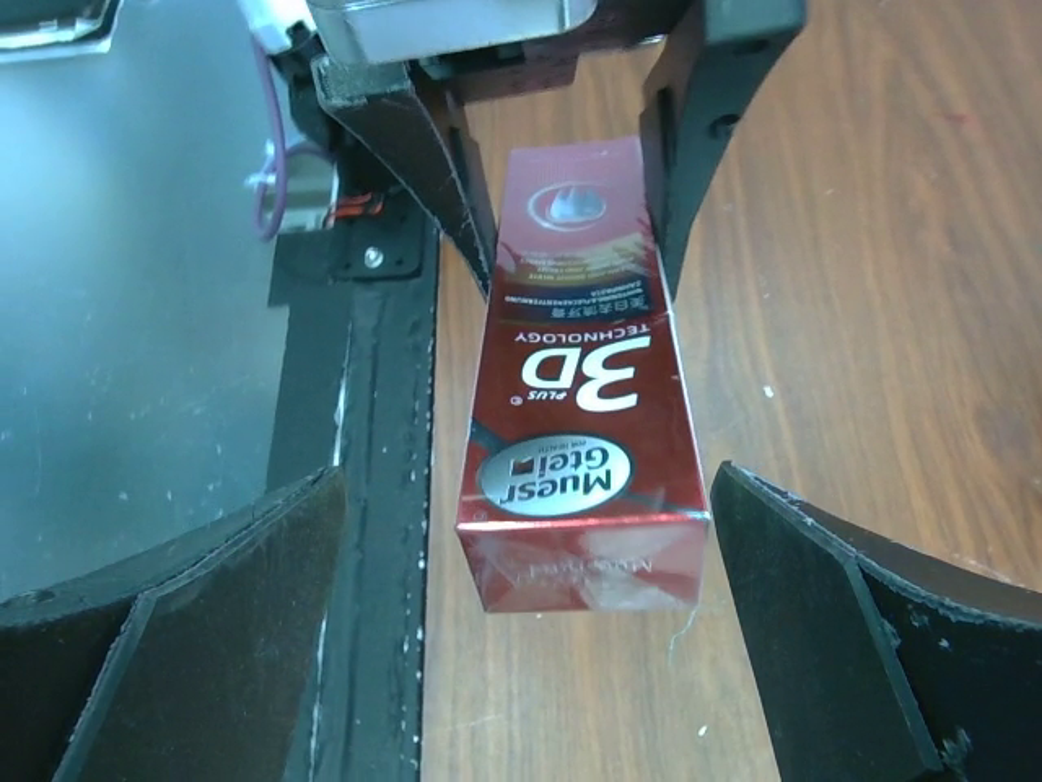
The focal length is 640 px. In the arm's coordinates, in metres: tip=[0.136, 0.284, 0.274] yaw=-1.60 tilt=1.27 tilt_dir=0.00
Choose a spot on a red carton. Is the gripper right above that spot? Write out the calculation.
Red carton: at (583, 514)
Where the gripper would land: (528, 478)
Offset right in the image ≈ 0.012 m
Offset up in the image ≈ -0.009 m
Image right, in the arm's axes = (cos(yaw), sin(yaw)) = (cos(-1.60), sin(-1.60)) = (-0.029, -1.000)
Image up, in the arm's axes = (-sin(yaw), cos(yaw)) = (1.000, -0.029)
Move = offset right * image right + offset up * image up = 0.012 * (-0.029, -1.000) + (-0.009) * (1.000, -0.029) = (-0.009, -0.012) m
Goal = tip + move = (0.136, 0.284) + (-0.009, -0.012) = (0.127, 0.272) m
Distance to move = sqrt((-0.009)^2 + (-0.012)^2) = 0.015 m
Lined up (within 0.02 m)? 0.015 < 0.02, so yes
